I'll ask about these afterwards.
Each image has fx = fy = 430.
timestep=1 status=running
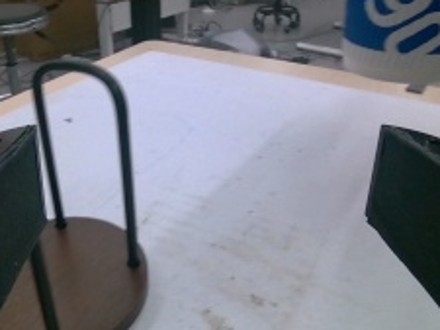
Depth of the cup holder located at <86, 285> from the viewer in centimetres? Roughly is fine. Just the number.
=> 24
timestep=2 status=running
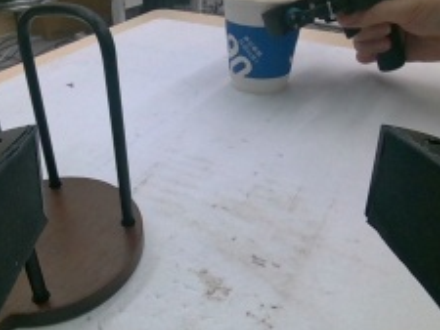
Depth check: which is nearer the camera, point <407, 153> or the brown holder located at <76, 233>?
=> point <407, 153>
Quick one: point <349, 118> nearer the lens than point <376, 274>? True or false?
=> False
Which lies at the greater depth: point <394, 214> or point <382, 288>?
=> point <382, 288>
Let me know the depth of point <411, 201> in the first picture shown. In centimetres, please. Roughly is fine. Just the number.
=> 9
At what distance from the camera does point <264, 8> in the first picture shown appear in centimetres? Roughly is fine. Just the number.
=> 340
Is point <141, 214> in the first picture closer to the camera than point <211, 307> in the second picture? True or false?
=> False
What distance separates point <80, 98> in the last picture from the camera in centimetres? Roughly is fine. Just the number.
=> 41
